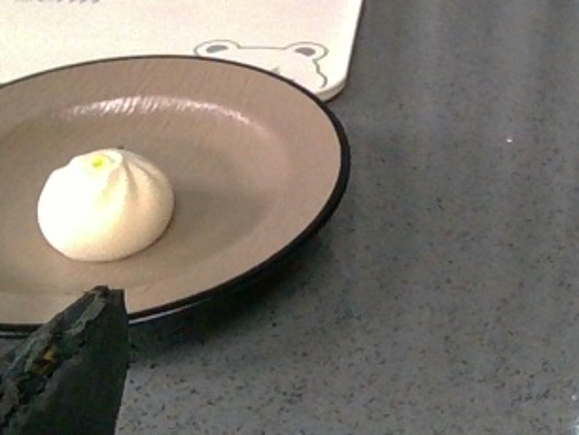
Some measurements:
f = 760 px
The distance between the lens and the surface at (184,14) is 630 mm.
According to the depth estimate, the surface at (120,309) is 101 mm from the camera.
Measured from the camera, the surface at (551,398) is 288 mm away.
